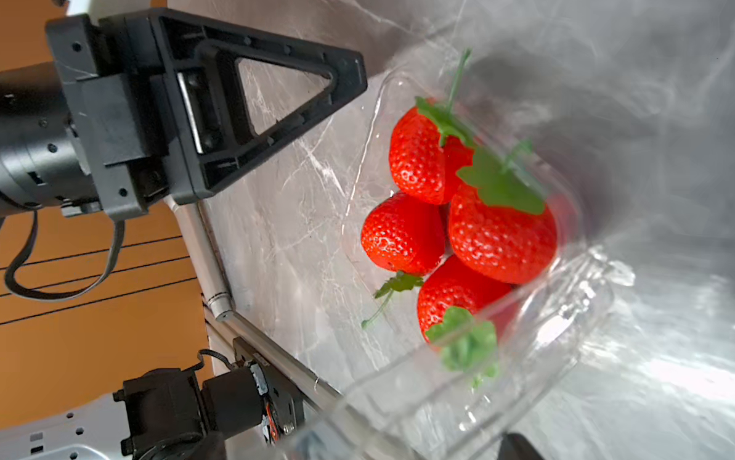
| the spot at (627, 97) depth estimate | 0.126 metres |
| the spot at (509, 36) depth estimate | 0.155 metres |
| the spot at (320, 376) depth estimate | 0.355 metres |
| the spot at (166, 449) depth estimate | 0.387 metres |
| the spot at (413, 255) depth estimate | 0.179 metres |
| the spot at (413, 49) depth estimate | 0.199 metres |
